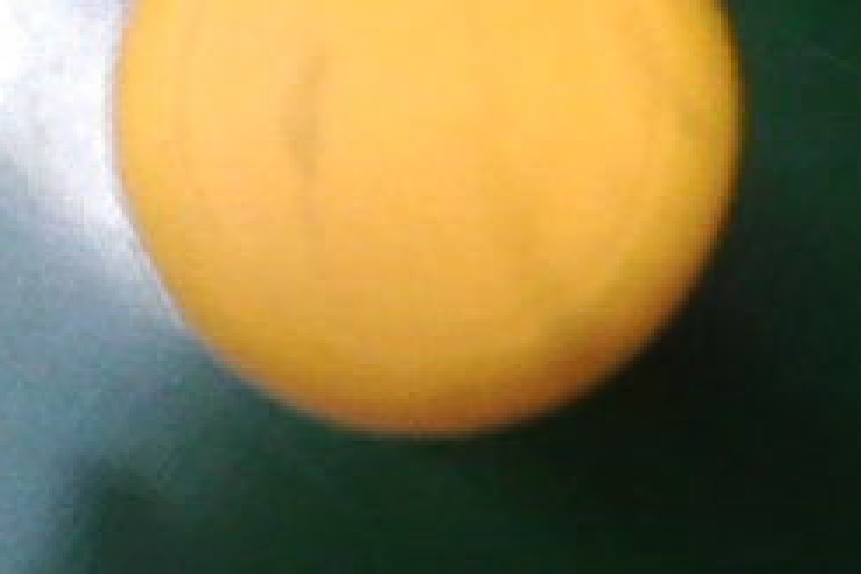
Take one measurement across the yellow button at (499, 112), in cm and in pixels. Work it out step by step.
Real span ≈ 4.1 cm
Opposite edges: (117, 112), (740, 112)
Span in the image = 740 - 117 = 623 px
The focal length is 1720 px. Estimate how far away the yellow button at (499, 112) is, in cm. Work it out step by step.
Depth = focal length · real span / span in the image = 1720 · 4.1 / 623 = 11.3 cm
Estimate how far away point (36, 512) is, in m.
0.170
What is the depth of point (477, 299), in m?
0.109
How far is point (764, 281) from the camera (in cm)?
17.4
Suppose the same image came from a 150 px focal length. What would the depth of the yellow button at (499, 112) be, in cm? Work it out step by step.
Depth = focal length · real span / span in the image = 150 · 4.1 / 623 = 1.0 cm
